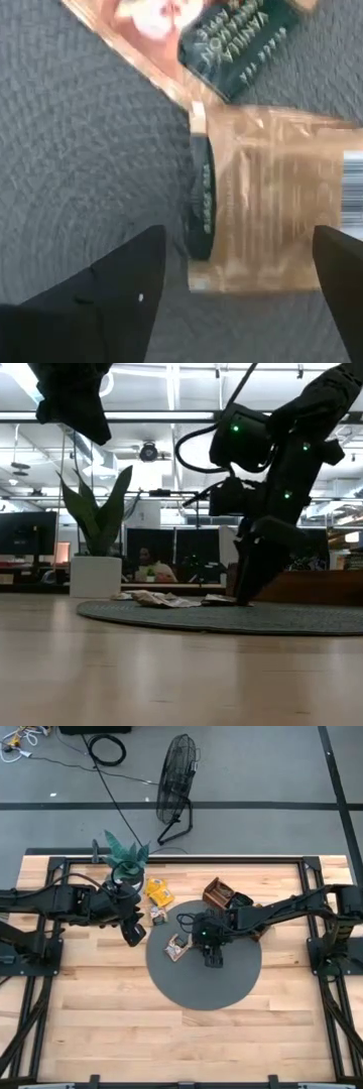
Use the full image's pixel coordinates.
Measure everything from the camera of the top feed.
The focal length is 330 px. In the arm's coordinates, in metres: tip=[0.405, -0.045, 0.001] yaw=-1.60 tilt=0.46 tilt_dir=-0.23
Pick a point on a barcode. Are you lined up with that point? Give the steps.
Barcode: pixel (358, 191)
Spot straight below the gripper: (243, 238)
Offset right in the picture ~ 0.041 m
Offset up in the picture ~ 0.016 m
Picture right, in the arm's axes = (cos(yaw), sin(yaw)) = (cos(-1.60), sin(-1.60)) = (-0.029, -1.000)
Picture up, in the arm's axes = (-sin(yaw), cos(yaw)) = (1.000, -0.029)
Move = offset right * picture right + offset up * picture up = 0.041 * (-0.029, -1.000) + 0.016 * (1.000, -0.029) = (0.015, -0.041) m
Goal = tip + move = (0.405, -0.045) + (0.015, -0.041) = (0.420, -0.086) m
Distance to move = sqrt(0.015**2 + (-0.041)**2) = 0.044 m
Lined up (within 0.02 m)? 0.044 >= 0.02, so no
